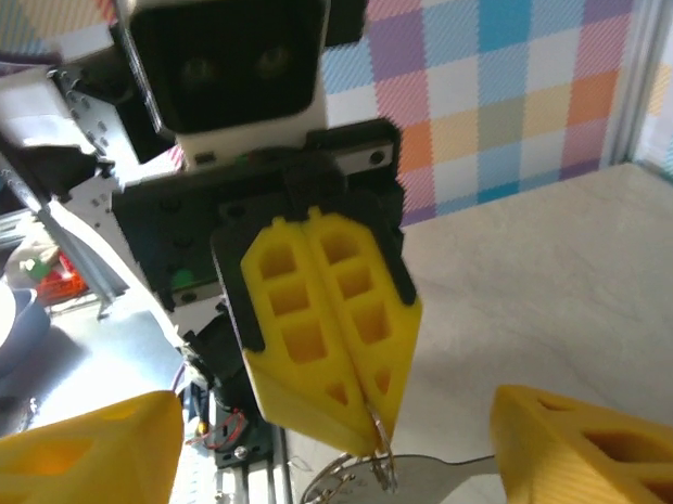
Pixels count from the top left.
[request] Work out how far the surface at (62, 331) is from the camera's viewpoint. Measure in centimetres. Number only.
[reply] 75
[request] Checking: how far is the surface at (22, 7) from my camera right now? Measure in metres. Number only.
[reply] 0.53
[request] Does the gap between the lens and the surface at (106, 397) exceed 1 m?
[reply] no
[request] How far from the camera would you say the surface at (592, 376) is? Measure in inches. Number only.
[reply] 20
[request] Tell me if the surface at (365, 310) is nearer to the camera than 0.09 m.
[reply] no
